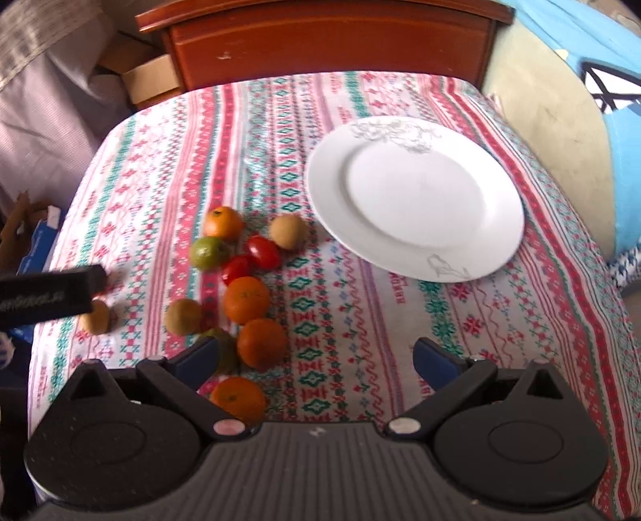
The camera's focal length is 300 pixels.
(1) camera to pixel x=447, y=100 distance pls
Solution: About 34.8 cm.
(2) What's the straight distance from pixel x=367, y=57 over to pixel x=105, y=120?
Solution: About 47.8 cm.
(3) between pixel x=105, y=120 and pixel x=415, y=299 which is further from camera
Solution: Pixel x=105, y=120.
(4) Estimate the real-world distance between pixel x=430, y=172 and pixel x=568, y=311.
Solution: About 19.3 cm.
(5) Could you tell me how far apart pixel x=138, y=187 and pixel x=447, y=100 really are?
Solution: About 42.4 cm.
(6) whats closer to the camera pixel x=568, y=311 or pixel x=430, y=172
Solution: Pixel x=568, y=311.
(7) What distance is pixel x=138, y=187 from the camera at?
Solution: About 29.0 cm.
